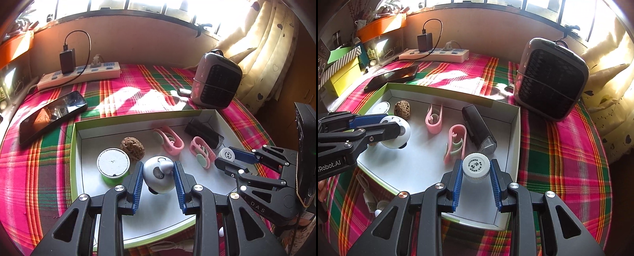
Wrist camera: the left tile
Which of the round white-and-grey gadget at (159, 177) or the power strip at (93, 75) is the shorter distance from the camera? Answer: the round white-and-grey gadget
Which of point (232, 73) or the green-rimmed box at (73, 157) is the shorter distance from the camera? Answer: the green-rimmed box at (73, 157)
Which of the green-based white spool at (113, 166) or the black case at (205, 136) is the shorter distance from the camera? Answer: the green-based white spool
